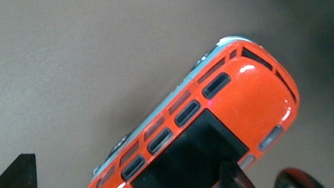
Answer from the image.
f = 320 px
Pointing the fingers straight at the bus seen at <195, 153> calls for a shift of 3 cm right and 1 cm up.
